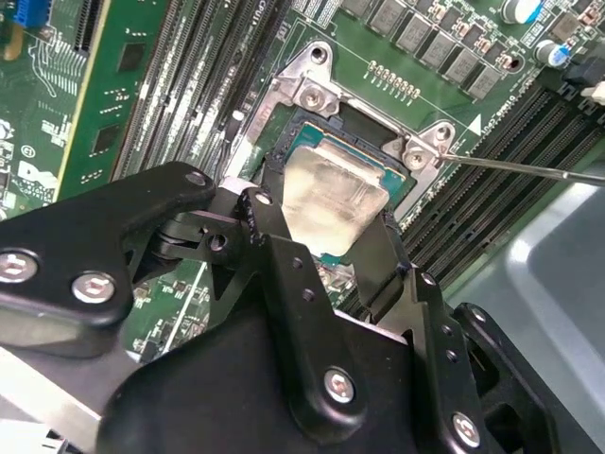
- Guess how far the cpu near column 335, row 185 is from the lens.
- 14.3cm
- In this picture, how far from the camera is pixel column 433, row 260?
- 17.7cm
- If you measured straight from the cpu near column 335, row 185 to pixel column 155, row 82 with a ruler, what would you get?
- 7.4cm
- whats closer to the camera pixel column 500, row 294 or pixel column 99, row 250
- pixel column 99, row 250
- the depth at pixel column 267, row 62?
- 12.9cm
